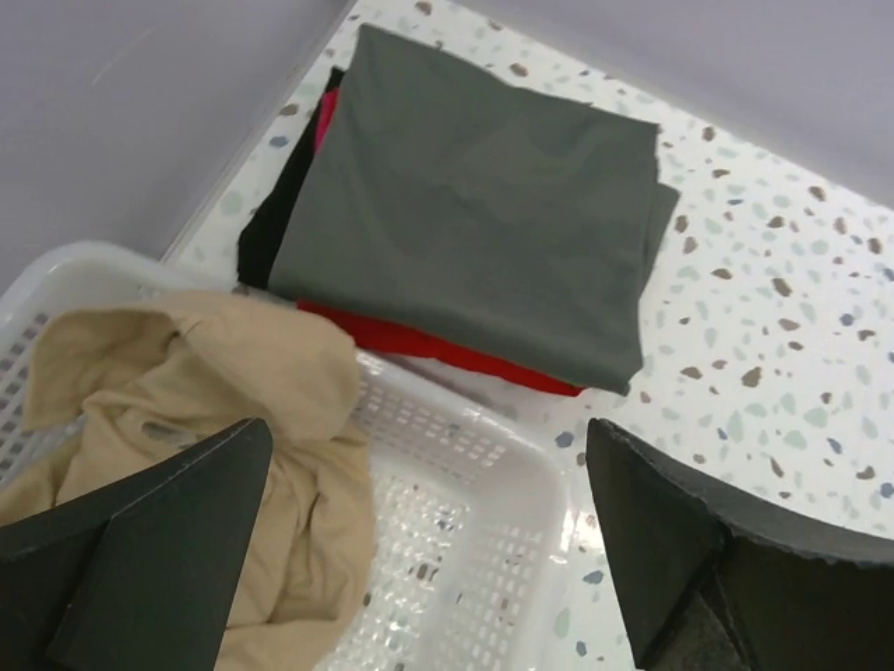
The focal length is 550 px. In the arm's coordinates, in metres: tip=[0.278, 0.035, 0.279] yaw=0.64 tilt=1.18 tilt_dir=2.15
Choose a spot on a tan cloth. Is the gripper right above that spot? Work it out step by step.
Tan cloth: at (162, 371)
Where the gripper would land: (387, 490)
Error right in the image ≈ -0.132 m
Error up in the image ≈ 0.057 m
Image right, in the arm's axes = (cos(yaw), sin(yaw)) = (cos(0.64), sin(0.64)) = (0.802, 0.597)
Image up, in the arm's axes = (-sin(yaw), cos(yaw)) = (-0.597, 0.802)
Move = error right · image right + error up · image up = -0.132 · (0.802, 0.597) + 0.057 · (-0.597, 0.802) = (-0.140, -0.033) m
Goal = tip + move = (0.278, 0.035) + (-0.140, -0.033) = (0.138, 0.002) m
Length of the move = √((-0.140)² + (-0.033)²) = 0.144 m
Lined up (within 0.02 m)? 0.144 ≥ 0.02, so no
